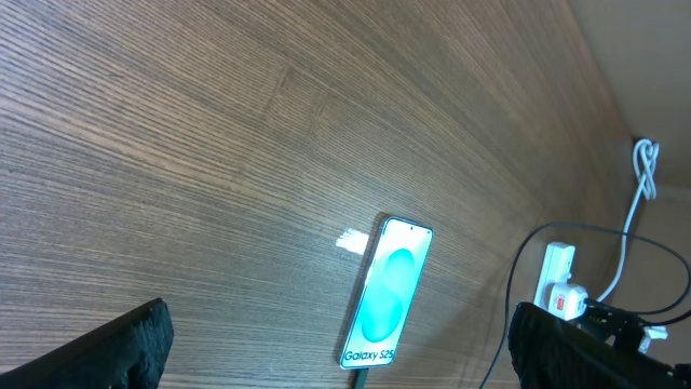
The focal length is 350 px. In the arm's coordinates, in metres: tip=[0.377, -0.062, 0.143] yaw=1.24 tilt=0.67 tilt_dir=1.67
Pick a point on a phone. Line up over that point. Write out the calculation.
Phone: at (404, 239)
Where the gripper would land: (197, 207)
Offset right in the picture ~ 0.180 m
Offset up in the picture ~ -0.051 m
Picture right, in the arm's axes = (cos(yaw), sin(yaw)) = (cos(1.24), sin(1.24)) = (0.325, 0.946)
Picture up, in the arm's axes = (-sin(yaw), cos(yaw)) = (-0.946, 0.325)
Move = offset right * picture right + offset up * picture up = 0.180 * (0.325, 0.946) + (-0.051) * (-0.946, 0.325) = (0.107, 0.154) m
New position = tip + move = (0.377, -0.062) + (0.107, 0.154) = (0.484, 0.092) m
Length of the move = sqrt(0.107**2 + 0.154**2) = 0.188 m
Lined up before the move (within 0.02 m)? 0.188 >= 0.02, so no
